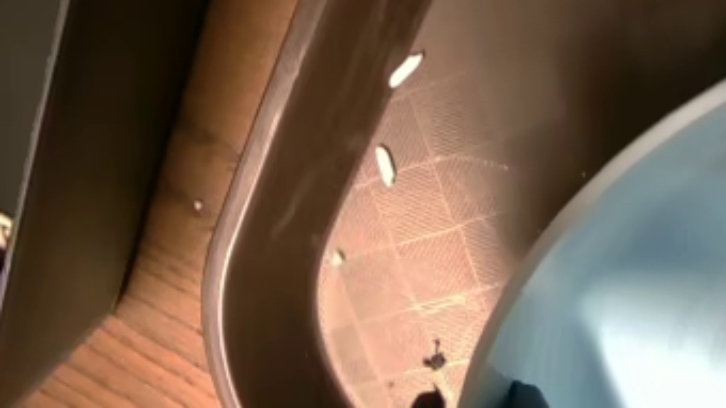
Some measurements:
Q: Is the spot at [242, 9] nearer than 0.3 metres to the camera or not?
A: Yes
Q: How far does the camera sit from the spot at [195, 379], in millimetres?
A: The spot at [195, 379] has a depth from the camera of 152 millimetres.
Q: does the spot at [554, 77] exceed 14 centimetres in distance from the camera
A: No
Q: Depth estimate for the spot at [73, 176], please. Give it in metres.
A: The camera sees the spot at [73, 176] at a depth of 0.110 metres.
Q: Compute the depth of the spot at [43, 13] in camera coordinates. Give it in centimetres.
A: The distance from the camera to the spot at [43, 13] is 13.9 centimetres.
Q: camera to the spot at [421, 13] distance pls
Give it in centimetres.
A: The camera is separated from the spot at [421, 13] by 11.4 centimetres.
